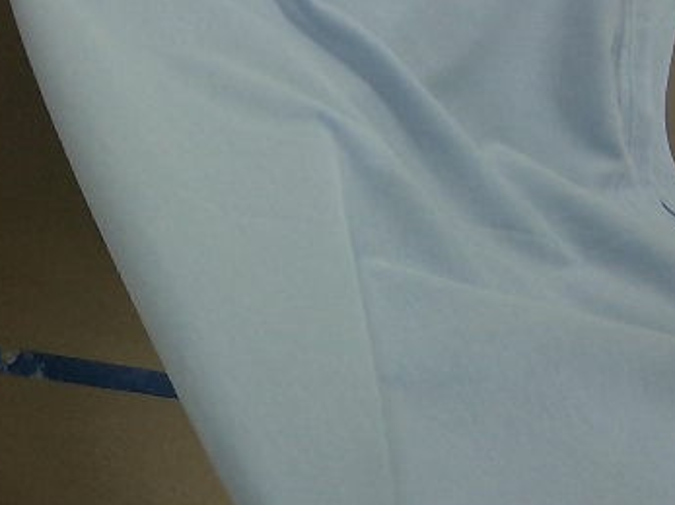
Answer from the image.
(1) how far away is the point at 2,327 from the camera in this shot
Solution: That's 0.343m.
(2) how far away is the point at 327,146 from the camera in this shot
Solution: That's 0.392m.
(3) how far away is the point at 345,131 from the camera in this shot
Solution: That's 0.396m.
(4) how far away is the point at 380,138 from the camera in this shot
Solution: That's 0.407m.
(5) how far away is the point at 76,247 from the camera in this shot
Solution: That's 0.353m.
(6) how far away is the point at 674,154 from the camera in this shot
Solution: That's 0.494m.
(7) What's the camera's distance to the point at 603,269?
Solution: Approximately 0.472m.
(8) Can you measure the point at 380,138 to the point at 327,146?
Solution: It's about 0.028m.
